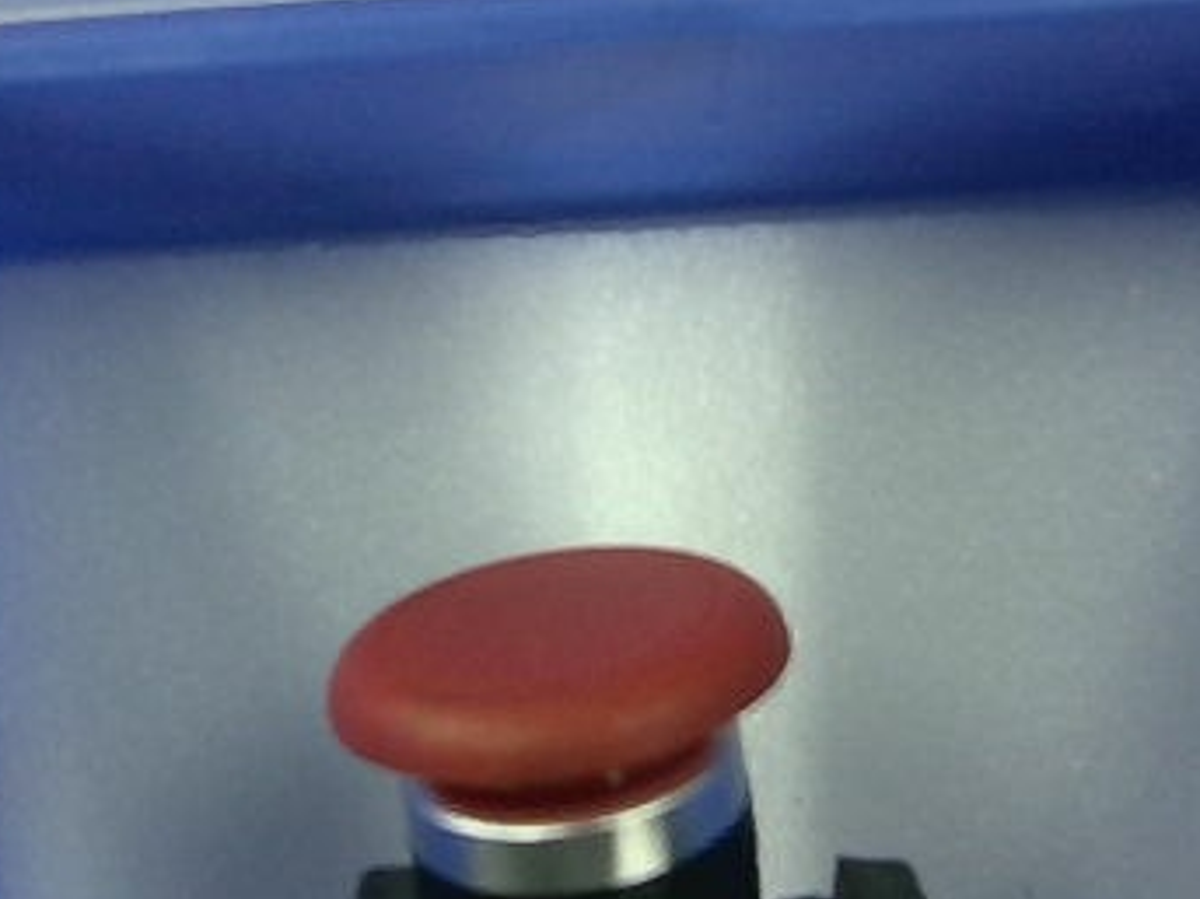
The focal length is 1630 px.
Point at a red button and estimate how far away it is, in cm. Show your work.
Position in the image: (551, 676)
Endpoints: (329, 699), (786, 661)
Size in pixels = sqrt((786 - 329)^2 + (699 - 661)^2) = 459 px
Physical size ≈ 4.2 cm
Depth = focal length * physical size / size in pixels = 1630 * 4.2 / 459 = 14.9 cm
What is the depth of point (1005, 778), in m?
0.18
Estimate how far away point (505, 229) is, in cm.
17.8
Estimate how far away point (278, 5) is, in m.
0.14
